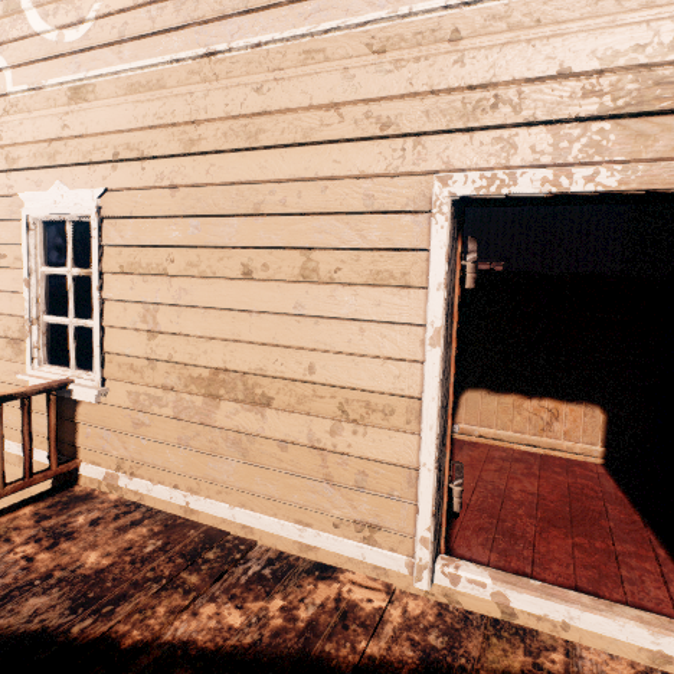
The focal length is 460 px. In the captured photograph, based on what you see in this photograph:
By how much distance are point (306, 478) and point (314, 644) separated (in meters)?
0.92

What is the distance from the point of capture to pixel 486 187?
2282 mm

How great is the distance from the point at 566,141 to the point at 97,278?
3.41m

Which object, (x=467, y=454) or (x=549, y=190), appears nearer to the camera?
(x=549, y=190)

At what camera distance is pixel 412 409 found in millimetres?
2731

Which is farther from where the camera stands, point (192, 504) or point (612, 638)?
point (192, 504)

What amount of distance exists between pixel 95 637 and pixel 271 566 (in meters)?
1.01

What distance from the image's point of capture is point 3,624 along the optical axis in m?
2.55

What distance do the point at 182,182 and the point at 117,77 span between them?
3.40ft

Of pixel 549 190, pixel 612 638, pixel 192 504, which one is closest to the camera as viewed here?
pixel 549 190

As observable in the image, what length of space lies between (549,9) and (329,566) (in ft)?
11.2

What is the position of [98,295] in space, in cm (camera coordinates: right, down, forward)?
(-188, -34, 369)

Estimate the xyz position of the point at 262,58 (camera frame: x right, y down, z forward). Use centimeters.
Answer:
(-47, -179, 287)

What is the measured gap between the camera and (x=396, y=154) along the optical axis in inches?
101

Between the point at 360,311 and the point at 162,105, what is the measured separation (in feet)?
6.88

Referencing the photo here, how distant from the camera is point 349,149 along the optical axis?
2696mm

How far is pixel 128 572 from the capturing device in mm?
2978

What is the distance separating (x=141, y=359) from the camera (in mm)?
3637

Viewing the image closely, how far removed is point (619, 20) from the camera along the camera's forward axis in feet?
6.68

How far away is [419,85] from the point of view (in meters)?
2.46

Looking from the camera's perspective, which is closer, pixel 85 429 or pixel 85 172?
pixel 85 172

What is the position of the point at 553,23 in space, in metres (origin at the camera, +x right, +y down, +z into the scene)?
(1.07, -1.55, 2.17)

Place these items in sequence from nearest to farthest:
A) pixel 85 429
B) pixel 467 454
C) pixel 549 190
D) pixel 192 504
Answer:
pixel 549 190 → pixel 192 504 → pixel 85 429 → pixel 467 454
